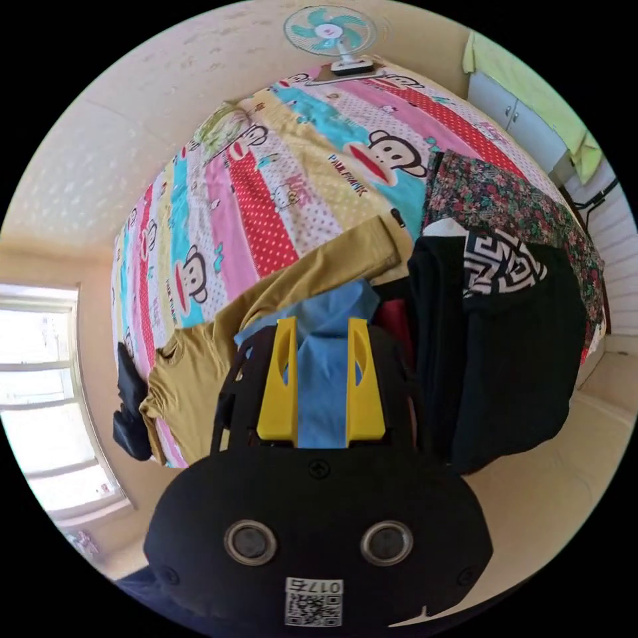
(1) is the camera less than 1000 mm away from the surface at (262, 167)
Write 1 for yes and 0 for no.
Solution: 1
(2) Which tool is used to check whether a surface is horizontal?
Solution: A spirit level
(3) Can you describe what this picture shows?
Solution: A gripper with two fingers is held over clothes lying on a bed with a colourful striped cartoon cover, in a room with a window and a fan.
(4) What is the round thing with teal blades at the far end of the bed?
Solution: It is an electric fan.
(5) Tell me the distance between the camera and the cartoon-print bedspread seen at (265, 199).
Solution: It's about 436 mm away.
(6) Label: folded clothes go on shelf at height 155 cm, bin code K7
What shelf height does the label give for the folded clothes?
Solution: 155 cm
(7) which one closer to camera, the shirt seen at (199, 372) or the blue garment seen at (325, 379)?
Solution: That would be the blue garment.
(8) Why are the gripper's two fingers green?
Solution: The gripper's two fingers are actually yellow, not green.
